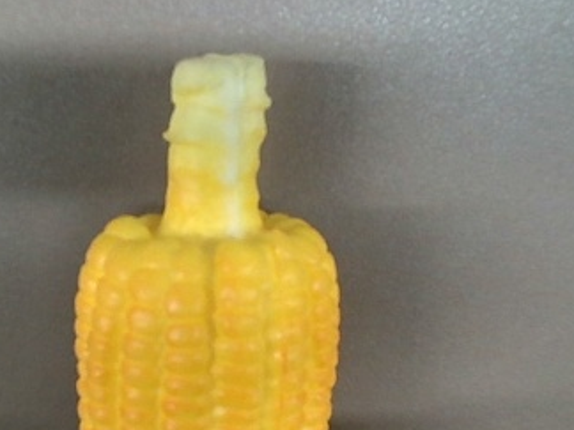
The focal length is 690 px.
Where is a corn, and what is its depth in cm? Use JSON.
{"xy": [208, 314], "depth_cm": 11.9}
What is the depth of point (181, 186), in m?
0.12
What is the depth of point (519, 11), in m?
0.14
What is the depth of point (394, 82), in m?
0.14
